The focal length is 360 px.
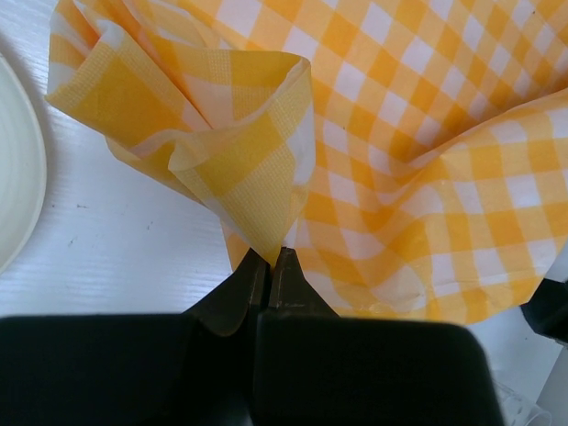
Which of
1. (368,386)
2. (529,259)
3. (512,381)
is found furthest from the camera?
(512,381)

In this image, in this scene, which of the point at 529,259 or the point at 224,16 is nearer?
the point at 224,16

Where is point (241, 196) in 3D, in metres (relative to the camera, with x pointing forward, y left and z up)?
(0.113, 0.013, 0.005)

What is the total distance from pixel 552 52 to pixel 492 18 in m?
0.090

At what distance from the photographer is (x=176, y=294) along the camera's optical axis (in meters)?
0.283

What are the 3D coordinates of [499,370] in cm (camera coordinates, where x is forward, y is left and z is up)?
(56.8, -34.6, -25.2)

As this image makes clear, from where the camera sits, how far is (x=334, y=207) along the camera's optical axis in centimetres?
27.3

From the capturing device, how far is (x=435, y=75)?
305 millimetres

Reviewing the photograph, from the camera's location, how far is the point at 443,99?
0.318m

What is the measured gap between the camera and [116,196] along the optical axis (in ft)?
0.797

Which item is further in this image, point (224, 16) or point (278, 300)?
point (224, 16)

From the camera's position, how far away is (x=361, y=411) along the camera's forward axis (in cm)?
3.0

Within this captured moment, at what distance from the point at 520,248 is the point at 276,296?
0.871 ft

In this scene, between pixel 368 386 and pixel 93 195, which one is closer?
pixel 368 386

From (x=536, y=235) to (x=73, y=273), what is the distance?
345mm

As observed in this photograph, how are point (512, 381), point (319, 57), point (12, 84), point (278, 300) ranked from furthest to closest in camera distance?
point (512, 381)
point (319, 57)
point (12, 84)
point (278, 300)

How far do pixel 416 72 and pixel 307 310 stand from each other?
10.85 inches

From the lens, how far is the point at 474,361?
3.3 centimetres

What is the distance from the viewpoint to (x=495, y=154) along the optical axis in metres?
0.283

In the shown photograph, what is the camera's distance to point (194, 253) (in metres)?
0.280

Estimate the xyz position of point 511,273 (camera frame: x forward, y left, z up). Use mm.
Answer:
(283, -181, -48)

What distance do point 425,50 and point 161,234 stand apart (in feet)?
0.834

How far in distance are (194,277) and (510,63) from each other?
34.4 centimetres
